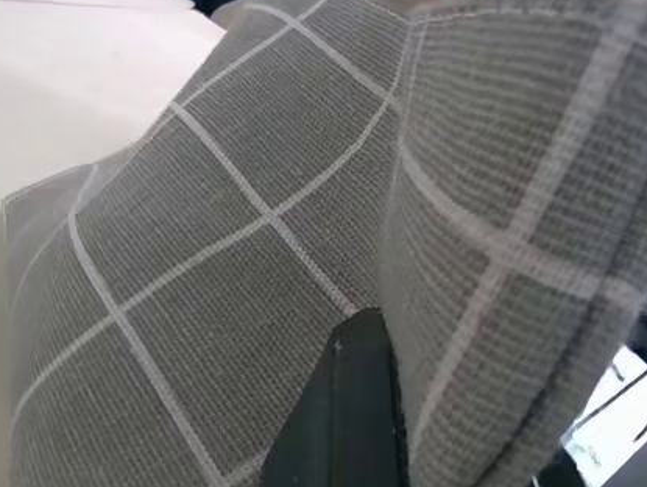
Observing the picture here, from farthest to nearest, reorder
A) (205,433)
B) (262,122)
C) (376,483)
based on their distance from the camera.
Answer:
(262,122)
(205,433)
(376,483)

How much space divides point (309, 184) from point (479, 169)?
6.1 centimetres

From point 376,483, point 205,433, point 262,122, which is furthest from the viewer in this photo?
point 262,122

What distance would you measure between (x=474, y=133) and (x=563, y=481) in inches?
1.43

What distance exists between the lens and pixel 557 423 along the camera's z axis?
5.5 centimetres

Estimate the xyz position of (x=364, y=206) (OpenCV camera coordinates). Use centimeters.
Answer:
(0.8, -0.7, 11.3)

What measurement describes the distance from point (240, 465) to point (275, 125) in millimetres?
71

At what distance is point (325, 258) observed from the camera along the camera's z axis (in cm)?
11.1

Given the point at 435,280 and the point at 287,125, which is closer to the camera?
the point at 435,280

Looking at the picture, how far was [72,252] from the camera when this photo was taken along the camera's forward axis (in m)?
0.14

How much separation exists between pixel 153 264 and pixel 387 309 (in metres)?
0.06

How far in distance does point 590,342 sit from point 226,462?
5.9 cm

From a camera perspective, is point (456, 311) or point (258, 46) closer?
point (456, 311)

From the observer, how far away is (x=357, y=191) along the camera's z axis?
0.12 m

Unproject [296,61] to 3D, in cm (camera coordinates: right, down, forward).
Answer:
(-0.6, -4.0, 13.8)

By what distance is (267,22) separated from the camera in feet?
0.50

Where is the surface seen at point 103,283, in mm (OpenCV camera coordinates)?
(-45, 8, 128)

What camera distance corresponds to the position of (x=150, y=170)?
0.469 ft

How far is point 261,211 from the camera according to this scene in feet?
0.40

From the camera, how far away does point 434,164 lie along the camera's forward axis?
2.72 inches

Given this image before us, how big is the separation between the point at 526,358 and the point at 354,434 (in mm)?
18

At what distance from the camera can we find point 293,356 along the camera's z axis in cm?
10.1

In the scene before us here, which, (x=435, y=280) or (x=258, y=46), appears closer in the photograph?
(x=435, y=280)
